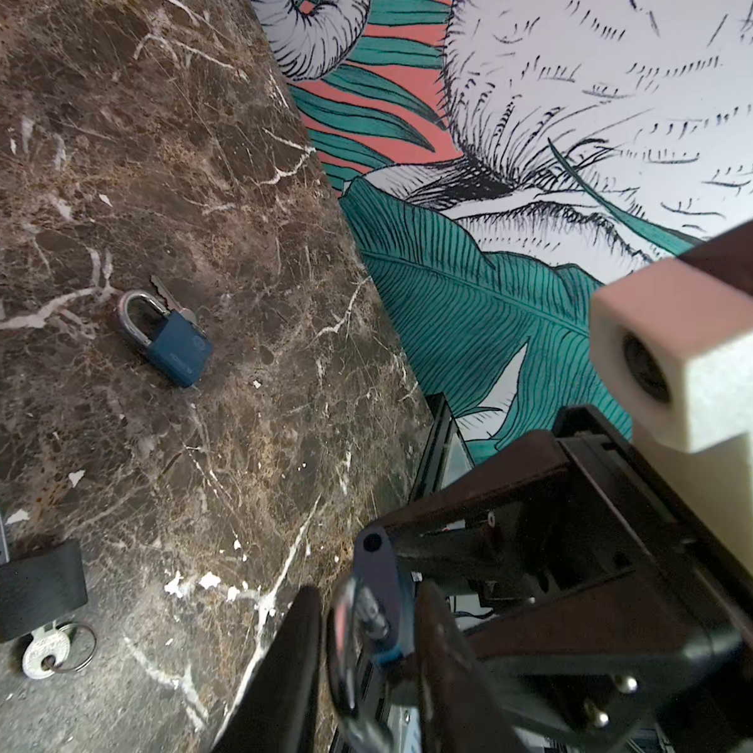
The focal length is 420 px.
Q: Is the black padlock at x=37, y=587 left or right of the gripper, and by how much? Measure in centimeters. Leave out the unit. Use signs: + is right.
A: -13.6
Q: quick check: the blue padlock at x=180, y=349 left or right of the tool tip
A: left
Q: Along the gripper's forward direction, how far do the fingertips have left to the black padlock at x=37, y=587? Measure in centimeters. Leave out the unit.
A: 6.1
